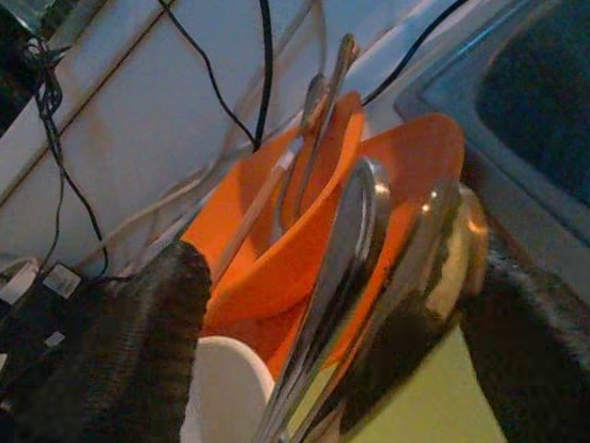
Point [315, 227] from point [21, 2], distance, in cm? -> 45.1
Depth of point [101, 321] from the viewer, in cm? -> 7.0
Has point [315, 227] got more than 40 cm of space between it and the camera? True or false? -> False.
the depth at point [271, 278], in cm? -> 20.3
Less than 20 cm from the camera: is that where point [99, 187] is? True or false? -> False.
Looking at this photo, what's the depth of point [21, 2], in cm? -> 44.8
